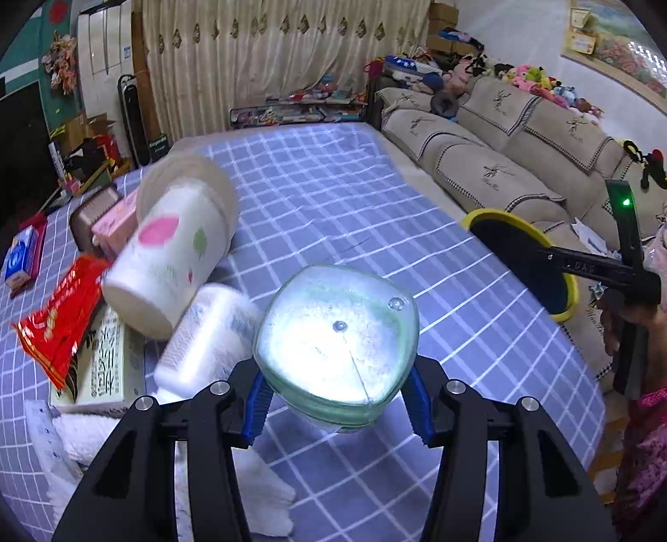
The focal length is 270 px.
measured distance the surface at (x=521, y=341) to the surface at (x=190, y=100)	284cm.
distance camera to the surface at (x=190, y=100)	187cm.
the surface at (x=403, y=358) depth (from camera)	8cm.
the surface at (x=521, y=341) compared to the surface at (x=450, y=213), nearer	The surface at (x=521, y=341).
direct distance the surface at (x=404, y=473)–the surface at (x=160, y=419)	13cm.
